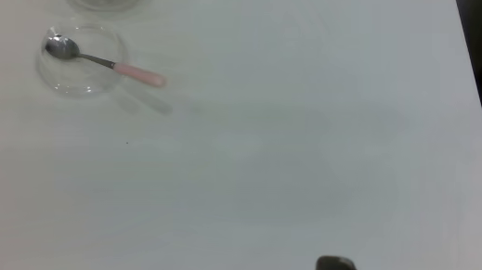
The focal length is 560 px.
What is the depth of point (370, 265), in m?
0.471
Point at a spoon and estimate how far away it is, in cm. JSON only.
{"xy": [59, 46], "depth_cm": 56.0}
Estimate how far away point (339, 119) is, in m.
0.536
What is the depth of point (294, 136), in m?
0.526
